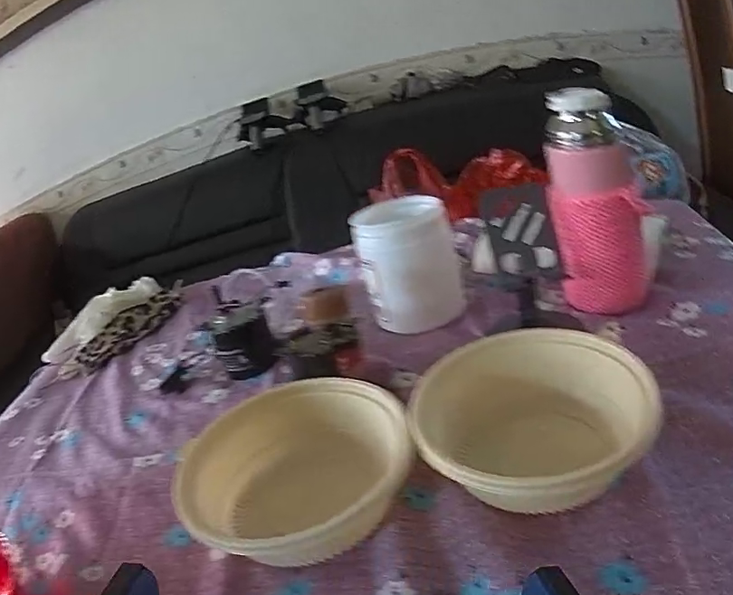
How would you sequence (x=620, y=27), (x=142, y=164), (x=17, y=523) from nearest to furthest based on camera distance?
1. (x=17, y=523)
2. (x=620, y=27)
3. (x=142, y=164)

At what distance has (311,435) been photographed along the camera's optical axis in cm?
37.1

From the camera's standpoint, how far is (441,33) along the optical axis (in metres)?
1.600

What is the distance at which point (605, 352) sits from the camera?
0.334 m

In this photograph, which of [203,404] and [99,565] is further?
[203,404]

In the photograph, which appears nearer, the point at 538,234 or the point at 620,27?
the point at 538,234

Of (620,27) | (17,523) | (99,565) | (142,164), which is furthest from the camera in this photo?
(142,164)

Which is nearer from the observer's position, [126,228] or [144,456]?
[144,456]

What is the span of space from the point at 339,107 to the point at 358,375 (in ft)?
4.514

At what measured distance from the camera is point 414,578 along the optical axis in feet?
0.856

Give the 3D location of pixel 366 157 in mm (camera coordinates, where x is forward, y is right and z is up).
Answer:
(1510, 4, 390)

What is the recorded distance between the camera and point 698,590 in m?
0.207

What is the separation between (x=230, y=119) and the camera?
5.684ft

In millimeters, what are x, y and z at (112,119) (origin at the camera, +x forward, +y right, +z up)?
(1735, -855, 660)

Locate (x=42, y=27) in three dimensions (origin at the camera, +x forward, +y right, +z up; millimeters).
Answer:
(1569, -1092, 1032)

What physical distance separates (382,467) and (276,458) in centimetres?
8.1

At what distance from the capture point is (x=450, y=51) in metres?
1.620

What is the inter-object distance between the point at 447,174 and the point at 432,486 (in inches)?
49.00

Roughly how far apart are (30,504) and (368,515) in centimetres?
33.7

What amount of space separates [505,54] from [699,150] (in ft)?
2.362

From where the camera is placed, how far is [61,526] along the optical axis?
371 millimetres

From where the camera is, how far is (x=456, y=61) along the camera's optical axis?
162.7 cm

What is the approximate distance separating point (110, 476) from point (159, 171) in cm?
159.6
